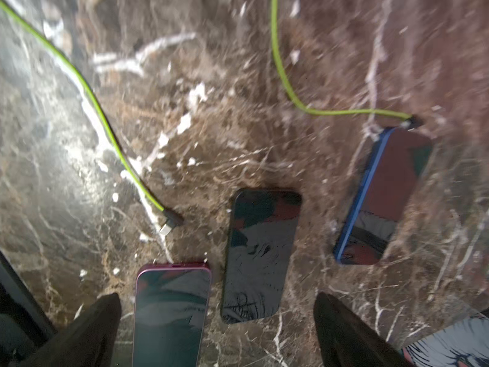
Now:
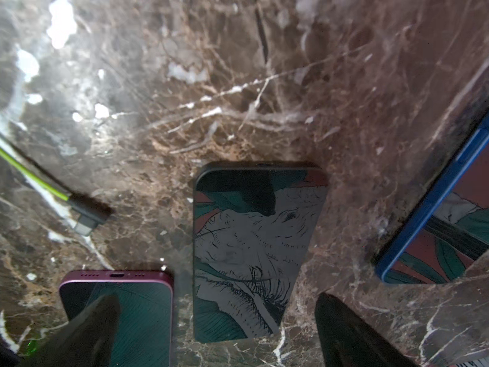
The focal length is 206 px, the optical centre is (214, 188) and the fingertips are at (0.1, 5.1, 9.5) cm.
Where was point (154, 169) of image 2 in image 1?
[211, 192]
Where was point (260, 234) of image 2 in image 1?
[267, 234]
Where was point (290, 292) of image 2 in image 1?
[284, 279]
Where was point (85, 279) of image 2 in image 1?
[157, 268]
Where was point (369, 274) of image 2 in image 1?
[331, 261]
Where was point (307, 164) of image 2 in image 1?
[290, 188]
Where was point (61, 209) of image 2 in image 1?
[153, 218]
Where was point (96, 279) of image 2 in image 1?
[164, 268]
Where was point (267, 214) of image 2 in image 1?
[271, 220]
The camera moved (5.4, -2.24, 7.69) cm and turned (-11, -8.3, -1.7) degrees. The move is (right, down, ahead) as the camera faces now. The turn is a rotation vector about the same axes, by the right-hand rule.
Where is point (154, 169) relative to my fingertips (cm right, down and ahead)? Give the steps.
In image 1: (211, 192)
Lens distortion: small
Corrected for the turn = (211, 192) rotated by (11, 8.3, 1.7) degrees = (242, 152)
Disparity in x = 242 − 154 = 88 px
Pixels from centre = 242 − 214 = 28 px
Depth = (focal length × move right − pixels from centre × move ahead) ÷ disparity = (206 × 5.4 − 28 × 7.69) ÷ 88 = (1112.4 − 215.32) ÷ 88 = 897.08 ÷ 88 = 10.2 cm
Right of the camera = (x − centre x) × depth ÷ focal length = (154 − 214) × 10.2 ÷ 206 = -3.0 cm
Down from the camera = (y − centre y) × depth ÷ focal length = (169 − 188) × 10.2 ÷ 206 = -0.9 cm
Offset = (right, down, depth) − fingertips = (-3.0, -0.9, 10.2) − (0.1, 5.1, 9.5) = (-3.1, -6.0, 0.7) cm
Would closing now pinch that exact spot? no
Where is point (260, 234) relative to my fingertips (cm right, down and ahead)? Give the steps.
In image 1: (267, 234)
Lens distortion: small
Corrected for the turn = (267, 234) rotated by (11, 8.3, 1.7) degrees = (298, 197)
Disparity in x = 298 − 260 = 38 px
Pixels from centre = 298 − 214 = 84 px
Depth = (focal length × move right − pixels from centre × move ahead) ÷ disparity = (206 × 5.4 − 84 × 7.69) ÷ 38 = (1112.4 − 645.96) ÷ 38 = 466.44 ÷ 38 = 12.3 cm
Right of the camera = (x − centre x) × depth ÷ focal length = (260 − 214) × 12.3 ÷ 206 = 2.7 cm
Down from the camera = (y − centre y) × depth ÷ focal length = (234 − 188) × 12.3 ÷ 206 = 2.7 cm
Offset = (right, down, depth) − fingertips = (2.7, 2.7, 12.3) − (0.1, 5.1, 9.5) = (2.6, -2.4, 2.8) cm
Would closing now pinch that exact spot? no
